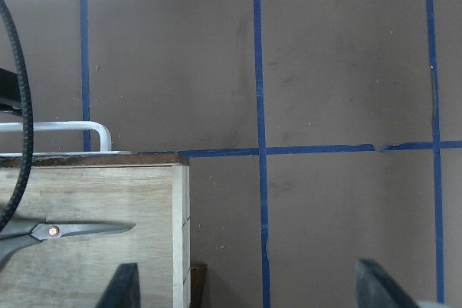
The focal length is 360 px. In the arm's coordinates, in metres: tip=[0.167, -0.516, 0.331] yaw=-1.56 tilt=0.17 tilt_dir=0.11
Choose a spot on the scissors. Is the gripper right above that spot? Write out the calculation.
Scissors: at (23, 232)
Where the gripper would land: (234, 199)
Offset right in the picture ≈ -0.221 m
Offset up in the picture ≈ -0.018 m
Picture right, in the arm's axes = (cos(yaw), sin(yaw)) = (cos(-1.56), sin(-1.56)) = (0.011, -1.000)
Picture up, in the arm's axes = (-sin(yaw), cos(yaw)) = (1.000, 0.011)
Move = offset right × picture right + offset up × picture up = -0.221 × (0.011, -1.000) + (-0.018) × (1.000, 0.011) = (-0.020, 0.221) m
Goal = tip + move = (0.167, -0.516) + (-0.020, 0.221) = (0.147, -0.295) m
Distance to move = √((-0.020)² + 0.221²) = 0.222 m
Lined up (within 0.02 m)? 0.222 ≥ 0.02, so no
